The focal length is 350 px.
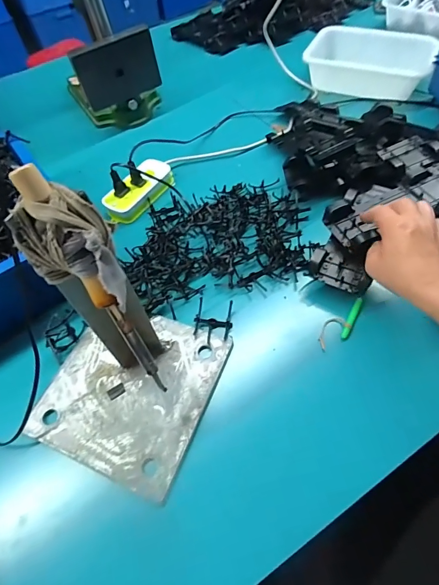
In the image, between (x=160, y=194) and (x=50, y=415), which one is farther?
(x=160, y=194)

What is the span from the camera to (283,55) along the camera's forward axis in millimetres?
912

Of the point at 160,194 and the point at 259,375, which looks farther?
the point at 160,194

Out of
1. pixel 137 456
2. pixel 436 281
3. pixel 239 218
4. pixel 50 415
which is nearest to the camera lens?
pixel 436 281

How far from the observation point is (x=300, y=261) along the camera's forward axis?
498 millimetres

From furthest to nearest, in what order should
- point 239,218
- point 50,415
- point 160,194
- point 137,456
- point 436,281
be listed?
point 160,194, point 239,218, point 50,415, point 137,456, point 436,281

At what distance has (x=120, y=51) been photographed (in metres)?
0.650

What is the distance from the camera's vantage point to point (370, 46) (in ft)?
2.470

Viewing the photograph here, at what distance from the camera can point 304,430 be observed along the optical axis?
41.0 cm

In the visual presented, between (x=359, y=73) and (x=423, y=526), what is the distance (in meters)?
0.791

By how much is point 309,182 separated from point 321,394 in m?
0.336

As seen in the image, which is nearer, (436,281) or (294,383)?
(436,281)

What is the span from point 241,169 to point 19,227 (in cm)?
46.8

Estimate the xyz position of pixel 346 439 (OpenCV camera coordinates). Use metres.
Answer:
(0.144, 0.167, 0.399)

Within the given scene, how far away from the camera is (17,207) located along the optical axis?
25.0 cm

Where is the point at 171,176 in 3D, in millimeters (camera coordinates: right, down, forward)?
(-88, -212, 644)

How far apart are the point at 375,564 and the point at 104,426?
37.4cm

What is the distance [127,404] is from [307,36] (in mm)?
1025

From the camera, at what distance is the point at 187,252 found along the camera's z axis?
0.544 m

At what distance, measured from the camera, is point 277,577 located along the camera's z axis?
0.462m

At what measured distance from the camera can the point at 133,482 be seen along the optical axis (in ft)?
1.234

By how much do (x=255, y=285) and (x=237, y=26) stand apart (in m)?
0.779

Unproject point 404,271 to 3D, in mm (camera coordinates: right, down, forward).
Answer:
(191, -22, 363)
